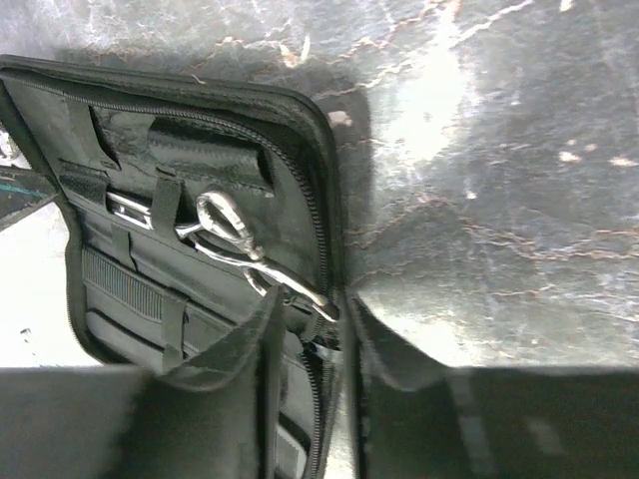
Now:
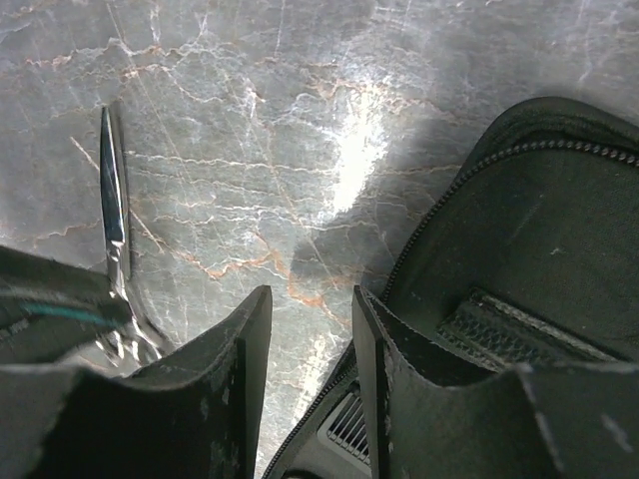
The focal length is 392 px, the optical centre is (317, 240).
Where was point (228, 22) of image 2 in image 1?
[47, 37]
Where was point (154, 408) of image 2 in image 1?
on the gripper
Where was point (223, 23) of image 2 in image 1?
[46, 38]
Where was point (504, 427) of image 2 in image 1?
on the gripper
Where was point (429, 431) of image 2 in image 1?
on the gripper
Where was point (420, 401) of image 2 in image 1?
on the gripper
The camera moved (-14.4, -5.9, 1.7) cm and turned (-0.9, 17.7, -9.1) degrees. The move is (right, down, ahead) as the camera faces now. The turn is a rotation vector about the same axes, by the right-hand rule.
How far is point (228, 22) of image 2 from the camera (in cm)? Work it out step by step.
Match in image 1: (47, 37)
Lens distortion: small
With the camera's turn undone = (47, 37) rotated by (0.9, -17.7, 9.1) degrees = (-138, -104)
Shift in x = -138 - 228 = -366 px
Pixels from centre = -138 - 317 = -455 px
Depth = (focal length * move right - pixels from centre * move ahead) / shift = (392 * (-14.4) - (-455) * 1.7) / (-366) = (-5644.8 - (-773.5)) / (-366) = -4871.3 / (-366) = 13.3 cm
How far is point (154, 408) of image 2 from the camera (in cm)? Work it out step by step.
Match in image 1: it moves with the camera, so can't triangulate
Depth by eye ≈ 4.6 cm
